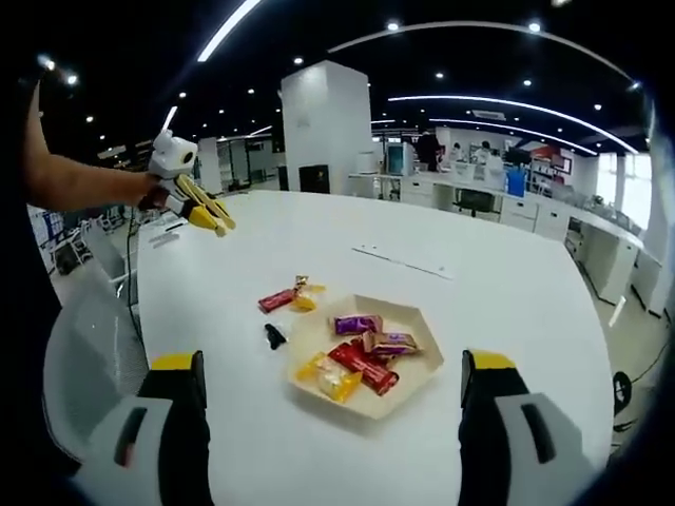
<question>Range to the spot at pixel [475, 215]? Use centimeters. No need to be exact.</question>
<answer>It's 270 cm away.</answer>
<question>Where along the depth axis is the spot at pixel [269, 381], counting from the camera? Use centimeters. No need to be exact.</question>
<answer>The camera is 26 cm from the spot at pixel [269, 381].</answer>
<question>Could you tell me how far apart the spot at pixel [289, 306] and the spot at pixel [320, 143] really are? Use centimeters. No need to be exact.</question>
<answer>That's roughly 297 cm.</answer>
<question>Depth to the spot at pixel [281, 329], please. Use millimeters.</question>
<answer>351 mm, roughly.</answer>
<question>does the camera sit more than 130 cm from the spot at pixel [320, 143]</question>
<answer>yes</answer>
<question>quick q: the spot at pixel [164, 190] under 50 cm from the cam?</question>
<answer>yes</answer>
